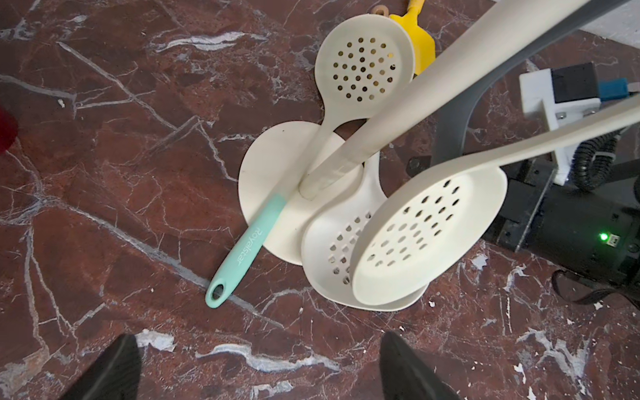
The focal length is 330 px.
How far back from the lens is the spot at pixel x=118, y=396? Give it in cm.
Maybe 7.9 cm.

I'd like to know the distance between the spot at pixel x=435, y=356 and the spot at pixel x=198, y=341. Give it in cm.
Roughly 22.4 cm in a straight line.

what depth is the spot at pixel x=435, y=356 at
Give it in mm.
About 353 mm.

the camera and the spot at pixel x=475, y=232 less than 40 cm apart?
yes

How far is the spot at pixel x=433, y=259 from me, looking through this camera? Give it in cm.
Somewhere near 23.3 cm.

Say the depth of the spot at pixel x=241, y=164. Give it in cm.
The spot at pixel x=241, y=164 sits about 31.5 cm away.

